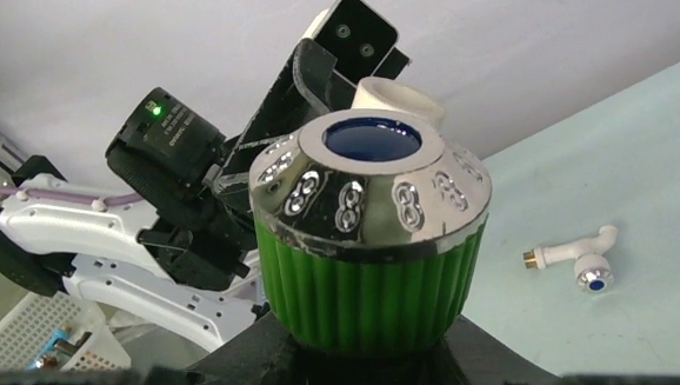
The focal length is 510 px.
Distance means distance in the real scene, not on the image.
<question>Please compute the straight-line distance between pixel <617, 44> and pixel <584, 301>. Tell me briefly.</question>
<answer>Straight line: 17 inches.</answer>
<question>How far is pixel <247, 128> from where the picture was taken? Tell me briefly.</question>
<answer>The camera is 10 inches from pixel <247, 128>.</answer>
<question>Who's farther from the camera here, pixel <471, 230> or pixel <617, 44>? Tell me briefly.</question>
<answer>It would be pixel <617, 44>.</answer>
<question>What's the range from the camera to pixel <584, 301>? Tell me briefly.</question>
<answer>The camera is 21 inches from pixel <584, 301>.</answer>
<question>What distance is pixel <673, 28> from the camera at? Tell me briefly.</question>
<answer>Depth: 29 inches.</answer>
